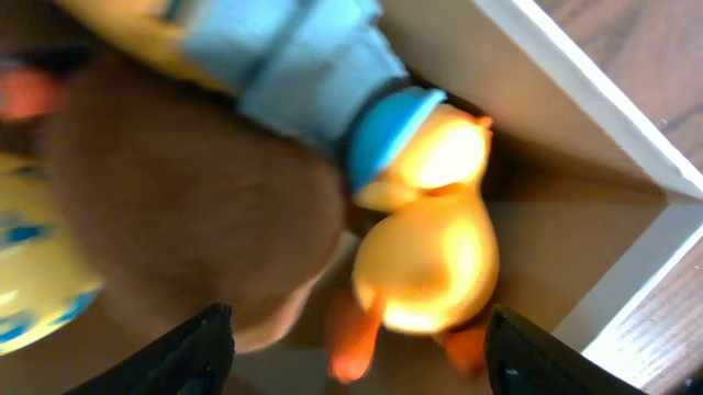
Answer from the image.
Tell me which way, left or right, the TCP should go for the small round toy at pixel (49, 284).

Left.

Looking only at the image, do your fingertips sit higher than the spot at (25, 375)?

Yes.

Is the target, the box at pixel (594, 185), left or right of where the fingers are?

Right.

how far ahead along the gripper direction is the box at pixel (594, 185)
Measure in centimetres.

4.0 centimeters.

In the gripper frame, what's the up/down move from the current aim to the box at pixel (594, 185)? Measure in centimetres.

Up 2.3 centimeters.

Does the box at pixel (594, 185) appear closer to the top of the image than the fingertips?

Yes.

